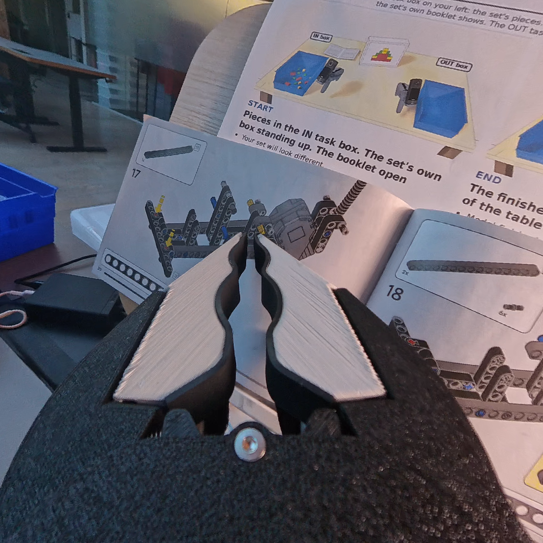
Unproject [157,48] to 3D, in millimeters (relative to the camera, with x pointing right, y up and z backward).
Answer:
(-1667, 3234, -3862)

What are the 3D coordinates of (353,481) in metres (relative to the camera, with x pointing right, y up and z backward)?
(0.013, -0.035, -0.049)

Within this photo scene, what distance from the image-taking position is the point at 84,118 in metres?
3.74

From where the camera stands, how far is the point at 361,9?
159mm

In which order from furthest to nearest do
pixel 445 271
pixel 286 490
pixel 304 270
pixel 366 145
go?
pixel 366 145
pixel 445 271
pixel 304 270
pixel 286 490

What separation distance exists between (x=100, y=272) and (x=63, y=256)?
326 mm

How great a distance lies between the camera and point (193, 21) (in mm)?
3519

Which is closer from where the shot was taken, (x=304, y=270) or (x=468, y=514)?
(x=468, y=514)

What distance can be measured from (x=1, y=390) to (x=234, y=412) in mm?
238

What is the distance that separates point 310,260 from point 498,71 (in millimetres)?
131

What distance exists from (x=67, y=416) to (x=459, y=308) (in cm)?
14.7

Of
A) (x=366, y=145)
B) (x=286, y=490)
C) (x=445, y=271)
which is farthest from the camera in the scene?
(x=366, y=145)

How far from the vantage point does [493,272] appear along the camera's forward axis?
5.01 inches

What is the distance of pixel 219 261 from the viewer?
109 millimetres

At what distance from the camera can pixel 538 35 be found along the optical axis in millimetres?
142

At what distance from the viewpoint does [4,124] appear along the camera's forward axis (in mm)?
2709

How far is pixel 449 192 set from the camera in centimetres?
14.9

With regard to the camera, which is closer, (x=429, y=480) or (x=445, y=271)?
(x=429, y=480)

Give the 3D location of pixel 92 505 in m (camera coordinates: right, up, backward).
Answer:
(-0.028, -0.037, -0.043)

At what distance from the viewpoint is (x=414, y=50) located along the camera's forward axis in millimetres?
153

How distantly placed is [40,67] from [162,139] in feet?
11.78

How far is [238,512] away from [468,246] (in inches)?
5.31
